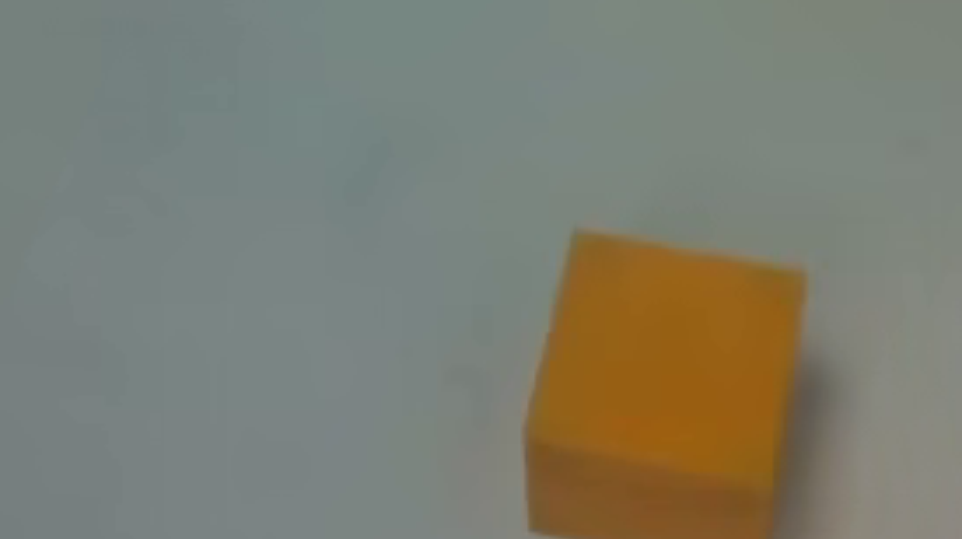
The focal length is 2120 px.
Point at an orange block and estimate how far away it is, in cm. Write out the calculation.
Position in the image: (662, 383)
Opposite edges: (537, 382), (782, 427)
Size in the image = sqrt((782 - 537)^2 + (427 - 382)^2) = 249 px
Actual size ≈ 4.0 cm
Depth = focal length * actual size / size in the image = 2120 * 4.0 / 249 = 34.1 cm
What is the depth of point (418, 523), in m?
0.377
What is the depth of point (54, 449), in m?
0.390
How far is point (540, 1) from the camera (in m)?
0.449
